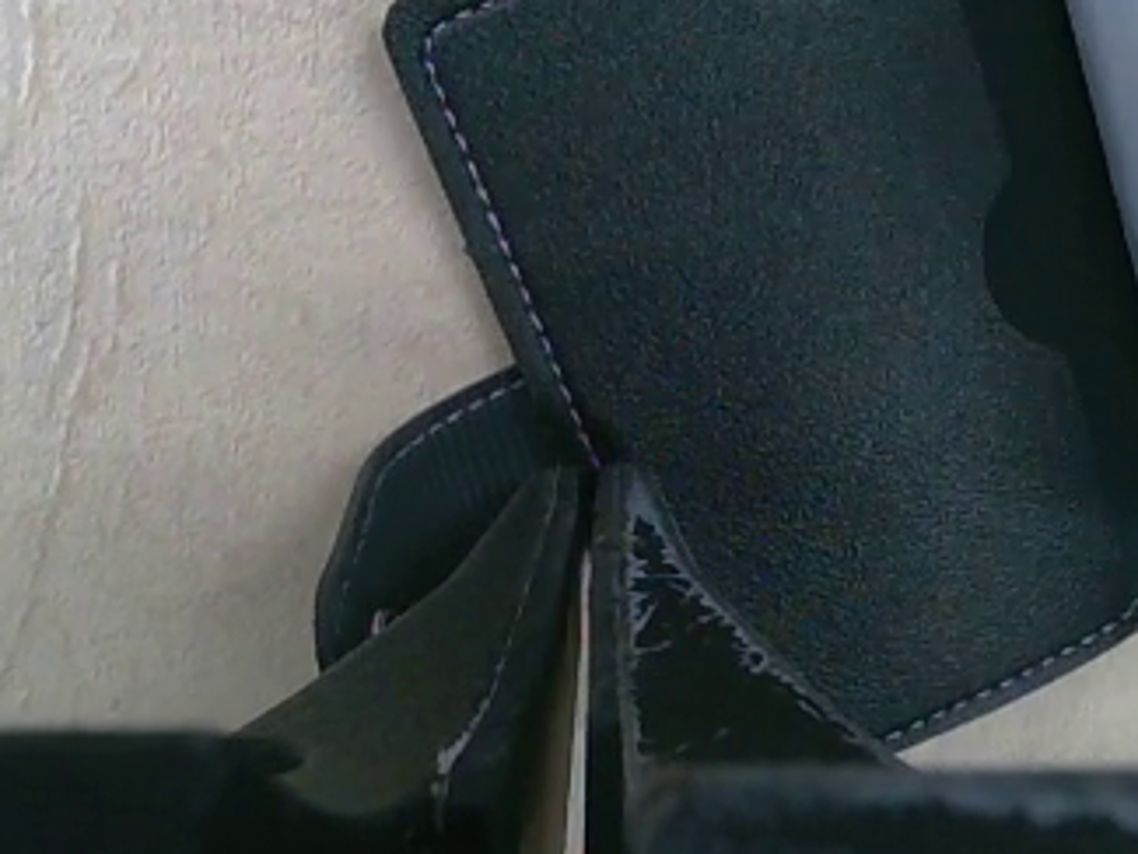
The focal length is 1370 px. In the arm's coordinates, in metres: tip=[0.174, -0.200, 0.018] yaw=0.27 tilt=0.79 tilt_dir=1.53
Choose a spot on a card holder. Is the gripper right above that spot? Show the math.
Card holder: pixel (761, 131)
Where the gripper would land: (578, 485)
Gap right in the picture ≈ 0.020 m
Gap up in the picture ≈ 0.039 m
Picture right, in the arm's axes = (cos(yaw), sin(yaw)) = (cos(0.27), sin(0.27)) = (0.964, 0.267)
Picture up, in the arm's axes = (-sin(yaw), cos(yaw)) = (-0.267, 0.964)
Move = gap right · picture right + gap up · picture up = 0.020 · (0.964, 0.267) + 0.039 · (-0.267, 0.964) = (0.009, 0.043) m
Goal = tip + move = (0.174, -0.200) + (0.009, 0.043) = (0.183, -0.157) m
Length of the move = √(0.009² + 0.043²) = 0.044 m
Lined up (within 0.02 m)? 0.044 ≥ 0.02, so no
